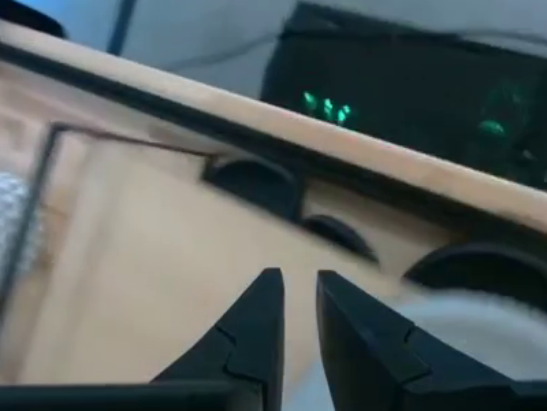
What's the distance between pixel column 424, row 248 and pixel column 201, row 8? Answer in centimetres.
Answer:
122.8 cm.
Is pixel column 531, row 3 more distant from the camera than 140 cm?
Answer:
Nope.
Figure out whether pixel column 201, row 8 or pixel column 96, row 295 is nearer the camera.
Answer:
Pixel column 96, row 295.
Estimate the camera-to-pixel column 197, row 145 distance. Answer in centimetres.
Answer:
42.9 cm.
